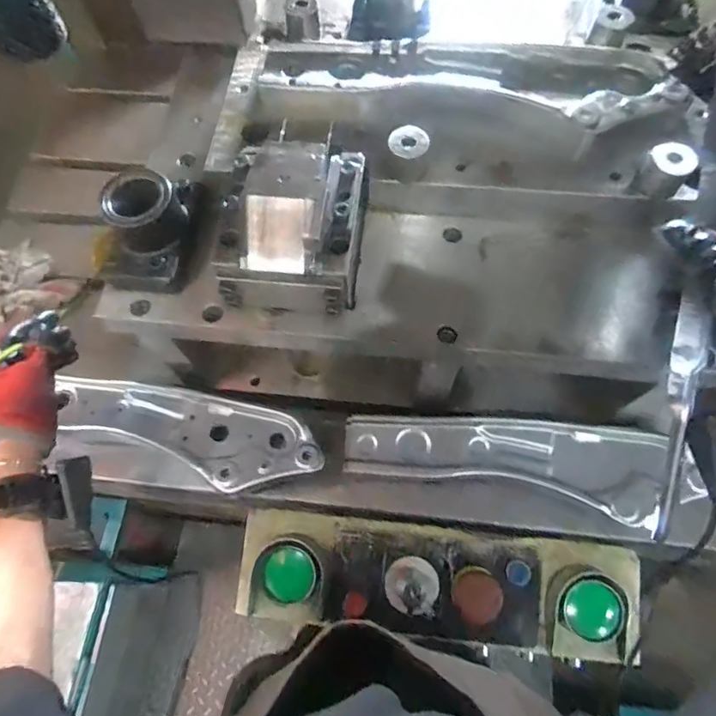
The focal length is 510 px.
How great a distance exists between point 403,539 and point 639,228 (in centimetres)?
45.5

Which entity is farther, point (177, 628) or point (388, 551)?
point (177, 628)

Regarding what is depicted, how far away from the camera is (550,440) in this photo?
0.636m

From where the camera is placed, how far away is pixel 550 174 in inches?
21.08

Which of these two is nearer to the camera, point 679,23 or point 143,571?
point 679,23

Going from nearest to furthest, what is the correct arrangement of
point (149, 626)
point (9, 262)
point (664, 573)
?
point (664, 573)
point (9, 262)
point (149, 626)

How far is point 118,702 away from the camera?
1146 mm

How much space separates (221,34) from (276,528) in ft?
1.822

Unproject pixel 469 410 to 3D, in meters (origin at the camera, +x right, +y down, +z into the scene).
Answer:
(0.148, 0.070, 0.676)

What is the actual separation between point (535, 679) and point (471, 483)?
258 mm

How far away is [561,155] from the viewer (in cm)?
52.7

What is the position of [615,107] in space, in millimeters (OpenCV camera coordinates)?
(260, -253, 516)

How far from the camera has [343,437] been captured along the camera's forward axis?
2.225 ft

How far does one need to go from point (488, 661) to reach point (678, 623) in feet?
0.768

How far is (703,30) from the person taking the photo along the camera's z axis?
0.567m

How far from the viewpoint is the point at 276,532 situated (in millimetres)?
658

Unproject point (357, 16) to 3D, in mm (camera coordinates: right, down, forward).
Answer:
(0, -409, 610)

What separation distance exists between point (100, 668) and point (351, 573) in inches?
34.11

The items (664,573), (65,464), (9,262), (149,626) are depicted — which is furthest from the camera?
(149,626)

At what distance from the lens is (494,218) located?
558 mm

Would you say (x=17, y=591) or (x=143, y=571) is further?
(x=143, y=571)

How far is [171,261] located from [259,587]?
1.349 ft

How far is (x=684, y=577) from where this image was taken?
58.2cm
